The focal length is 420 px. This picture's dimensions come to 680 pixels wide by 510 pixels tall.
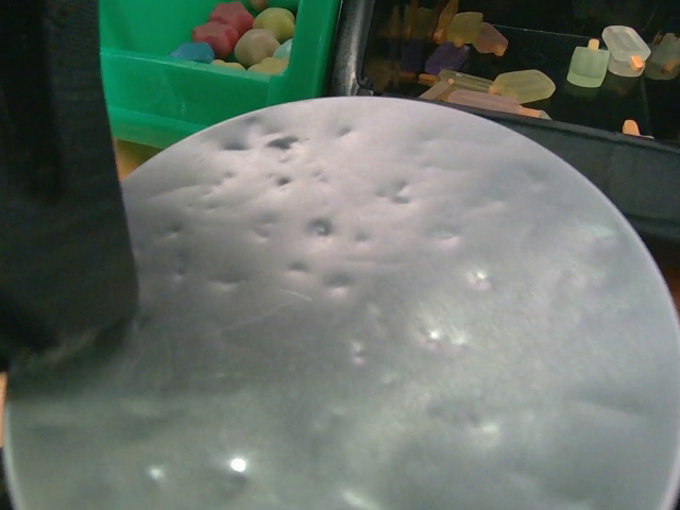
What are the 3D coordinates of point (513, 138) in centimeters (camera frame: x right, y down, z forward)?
(2.8, -1.9, 6.6)

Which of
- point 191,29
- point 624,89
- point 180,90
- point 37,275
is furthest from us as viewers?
point 191,29

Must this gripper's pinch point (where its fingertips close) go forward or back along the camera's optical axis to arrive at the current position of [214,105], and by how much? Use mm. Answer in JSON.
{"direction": "forward", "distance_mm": 33}

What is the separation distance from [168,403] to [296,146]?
0.045 metres

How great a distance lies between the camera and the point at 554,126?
0.344 feet

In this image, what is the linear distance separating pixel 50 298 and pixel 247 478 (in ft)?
0.090

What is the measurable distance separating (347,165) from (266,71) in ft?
0.435

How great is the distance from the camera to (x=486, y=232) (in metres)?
0.057

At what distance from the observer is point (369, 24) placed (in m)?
0.109

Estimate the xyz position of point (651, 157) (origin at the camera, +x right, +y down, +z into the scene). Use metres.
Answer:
(0.076, -0.023, 0.100)

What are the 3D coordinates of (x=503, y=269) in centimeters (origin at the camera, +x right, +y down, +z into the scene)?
(2.1, 0.2, 5.3)

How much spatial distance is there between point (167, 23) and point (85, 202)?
0.601 feet

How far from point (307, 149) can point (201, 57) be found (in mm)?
150

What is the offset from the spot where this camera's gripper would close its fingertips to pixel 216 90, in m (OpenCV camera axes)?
(-0.039, -0.084, 0.032)

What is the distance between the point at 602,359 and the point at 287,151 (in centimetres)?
5.4

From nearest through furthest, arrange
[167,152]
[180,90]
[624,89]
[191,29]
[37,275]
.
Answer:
[37,275]
[167,152]
[180,90]
[624,89]
[191,29]

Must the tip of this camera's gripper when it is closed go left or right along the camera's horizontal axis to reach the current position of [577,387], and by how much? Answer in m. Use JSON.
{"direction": "right", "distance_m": 0.024}

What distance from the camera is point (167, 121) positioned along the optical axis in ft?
0.434

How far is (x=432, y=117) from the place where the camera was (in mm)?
71

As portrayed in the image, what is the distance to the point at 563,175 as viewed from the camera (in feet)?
0.199

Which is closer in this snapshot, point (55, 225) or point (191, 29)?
point (55, 225)

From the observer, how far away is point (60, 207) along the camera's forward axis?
1.80 inches

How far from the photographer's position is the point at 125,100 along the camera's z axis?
137 millimetres

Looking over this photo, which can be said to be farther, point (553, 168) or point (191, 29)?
point (191, 29)

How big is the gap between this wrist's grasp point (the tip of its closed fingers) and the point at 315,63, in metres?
0.088

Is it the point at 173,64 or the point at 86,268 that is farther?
the point at 173,64

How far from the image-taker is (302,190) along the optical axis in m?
0.065
